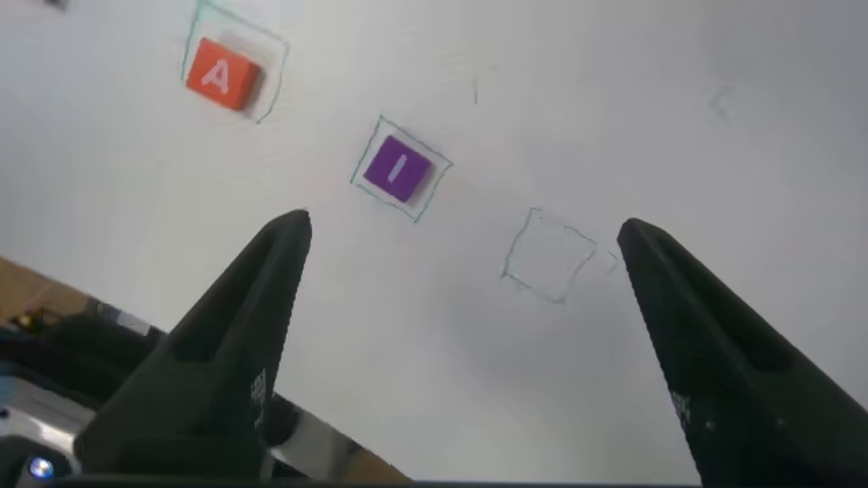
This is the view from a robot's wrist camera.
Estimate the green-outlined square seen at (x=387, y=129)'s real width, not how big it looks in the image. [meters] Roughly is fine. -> Around 0.05 meters
